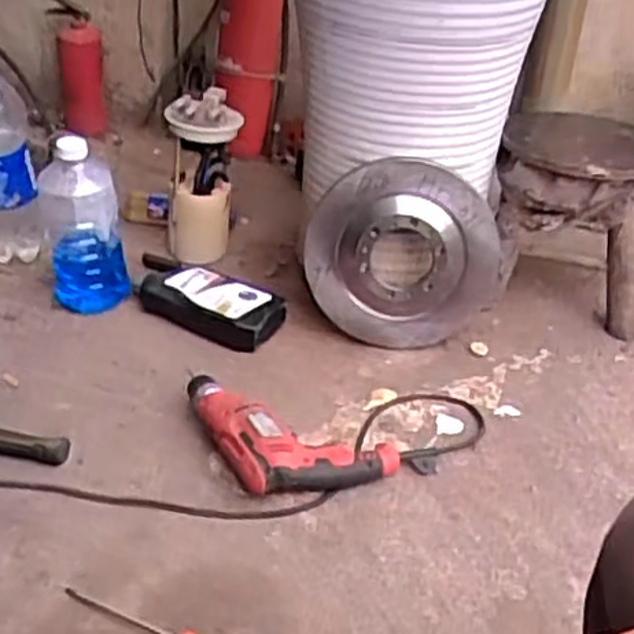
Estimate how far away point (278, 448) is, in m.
1.061
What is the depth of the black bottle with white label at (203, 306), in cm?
134.0
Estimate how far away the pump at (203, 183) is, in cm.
143.7
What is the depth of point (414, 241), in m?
1.244
